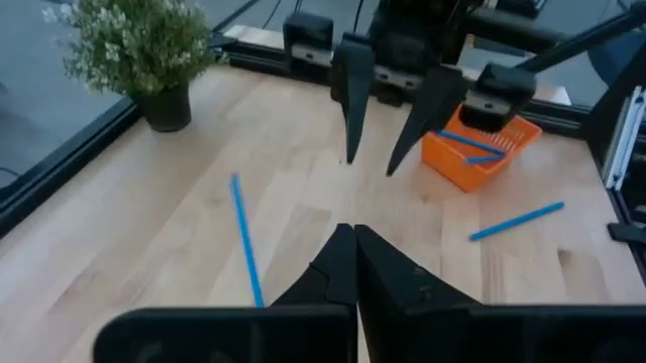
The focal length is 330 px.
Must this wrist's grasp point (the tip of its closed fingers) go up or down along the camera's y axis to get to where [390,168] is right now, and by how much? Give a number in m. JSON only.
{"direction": "up", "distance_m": 0.030}

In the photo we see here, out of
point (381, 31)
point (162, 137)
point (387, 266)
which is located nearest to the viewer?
point (387, 266)

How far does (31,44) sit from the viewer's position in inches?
91.75

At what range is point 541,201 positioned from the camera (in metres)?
0.45

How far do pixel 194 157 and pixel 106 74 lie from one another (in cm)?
14.7

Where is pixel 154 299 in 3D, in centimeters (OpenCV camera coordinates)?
(-17.5, 11.9, 33.3)

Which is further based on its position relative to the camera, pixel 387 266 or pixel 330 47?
pixel 330 47

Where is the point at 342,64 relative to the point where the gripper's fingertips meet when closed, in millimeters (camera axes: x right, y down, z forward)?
(2, -106, 127)

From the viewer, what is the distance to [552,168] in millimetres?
501

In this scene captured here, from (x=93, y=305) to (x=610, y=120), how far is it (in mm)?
743

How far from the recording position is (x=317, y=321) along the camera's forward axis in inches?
1.37

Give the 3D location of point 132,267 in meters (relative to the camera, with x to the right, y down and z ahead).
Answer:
(-0.211, 0.091, 0.355)

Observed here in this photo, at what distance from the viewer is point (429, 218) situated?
1.391 ft

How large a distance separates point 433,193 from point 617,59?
1.54 metres

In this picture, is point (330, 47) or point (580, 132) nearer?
point (330, 47)

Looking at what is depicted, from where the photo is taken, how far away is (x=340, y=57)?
236mm

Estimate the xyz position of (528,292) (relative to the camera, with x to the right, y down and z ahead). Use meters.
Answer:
(0.226, 0.121, 0.361)

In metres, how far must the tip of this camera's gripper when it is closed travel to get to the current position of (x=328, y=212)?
0.31

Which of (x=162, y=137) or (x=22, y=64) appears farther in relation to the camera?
(x=22, y=64)

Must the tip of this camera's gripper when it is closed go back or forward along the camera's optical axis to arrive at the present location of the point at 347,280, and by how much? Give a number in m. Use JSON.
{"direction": "back", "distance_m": 0.042}

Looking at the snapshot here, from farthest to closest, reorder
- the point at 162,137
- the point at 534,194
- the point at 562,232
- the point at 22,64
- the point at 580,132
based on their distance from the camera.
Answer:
the point at 22,64 > the point at 580,132 > the point at 162,137 > the point at 534,194 > the point at 562,232

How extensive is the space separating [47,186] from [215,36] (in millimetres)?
436

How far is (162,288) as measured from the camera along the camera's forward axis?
341 millimetres

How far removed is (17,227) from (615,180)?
0.80 meters

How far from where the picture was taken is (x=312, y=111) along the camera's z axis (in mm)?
564

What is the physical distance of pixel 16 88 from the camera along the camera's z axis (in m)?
1.97

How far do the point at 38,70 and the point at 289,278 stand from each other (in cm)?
268.6
